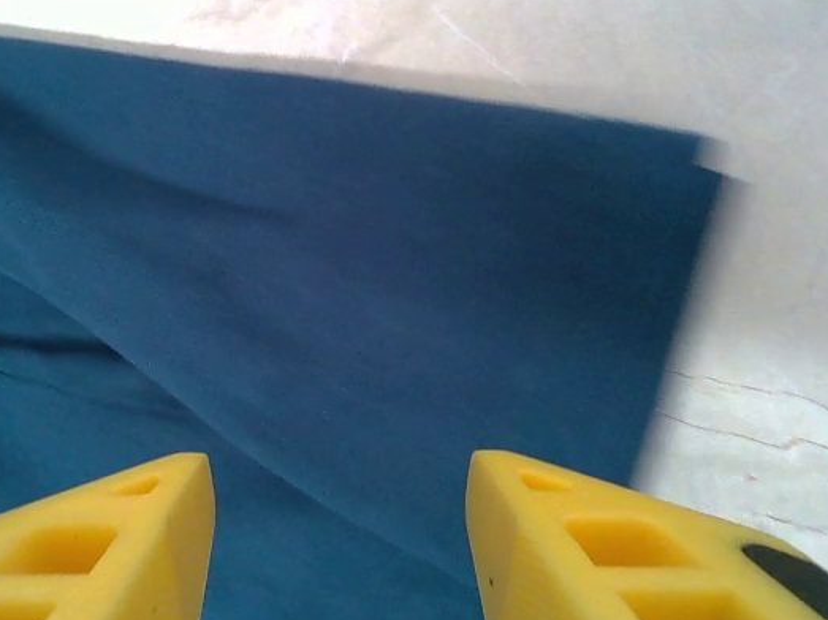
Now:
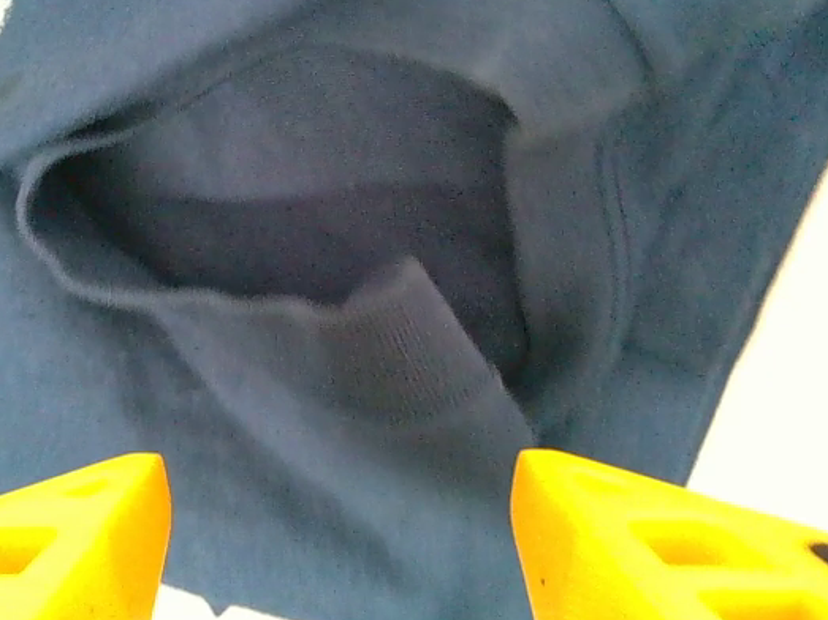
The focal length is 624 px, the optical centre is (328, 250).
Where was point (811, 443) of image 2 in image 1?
out of view
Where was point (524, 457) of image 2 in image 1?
on the gripper
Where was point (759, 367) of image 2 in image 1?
out of view
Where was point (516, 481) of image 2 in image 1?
on the gripper
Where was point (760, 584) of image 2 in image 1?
on the gripper
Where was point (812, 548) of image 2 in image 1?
on the gripper
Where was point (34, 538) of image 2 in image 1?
on the gripper
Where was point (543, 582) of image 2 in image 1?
on the gripper
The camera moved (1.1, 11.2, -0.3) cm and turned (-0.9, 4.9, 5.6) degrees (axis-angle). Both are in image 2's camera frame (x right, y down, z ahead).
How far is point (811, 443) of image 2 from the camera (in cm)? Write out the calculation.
Match in image 1: out of view, so can't triangulate
Depth ≈ 13.7 cm
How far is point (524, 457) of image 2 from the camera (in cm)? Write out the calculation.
Match in image 1: it moves with the camera, so can't triangulate
Depth ≈ 8.7 cm
